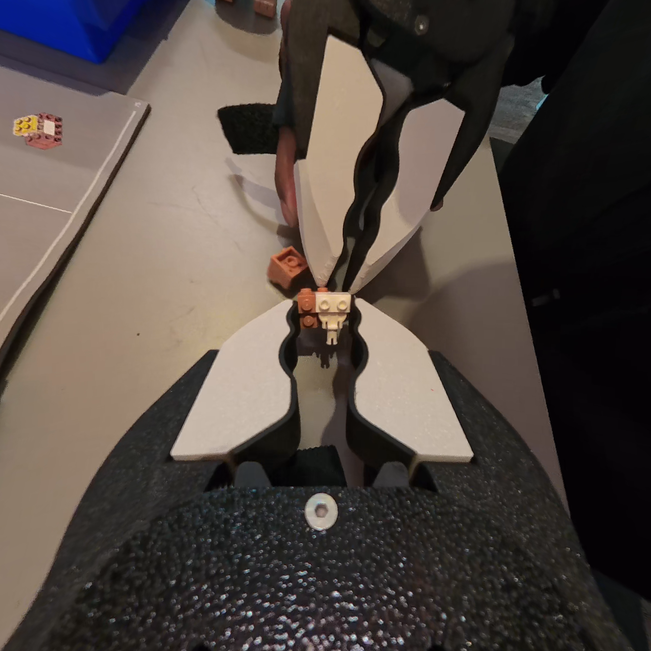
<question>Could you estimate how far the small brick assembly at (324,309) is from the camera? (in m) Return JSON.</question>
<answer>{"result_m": 0.122}</answer>
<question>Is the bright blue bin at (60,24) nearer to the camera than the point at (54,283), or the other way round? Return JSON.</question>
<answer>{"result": "point at (54,283)"}</answer>
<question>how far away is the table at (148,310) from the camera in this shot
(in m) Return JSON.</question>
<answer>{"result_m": 0.143}</answer>
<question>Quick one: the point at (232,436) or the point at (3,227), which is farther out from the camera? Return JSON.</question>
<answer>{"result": "point at (3,227)"}</answer>
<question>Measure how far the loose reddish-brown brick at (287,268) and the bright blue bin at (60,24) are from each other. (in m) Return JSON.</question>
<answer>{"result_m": 0.201}</answer>
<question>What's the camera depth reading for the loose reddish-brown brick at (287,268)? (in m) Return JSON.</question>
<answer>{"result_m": 0.151}</answer>
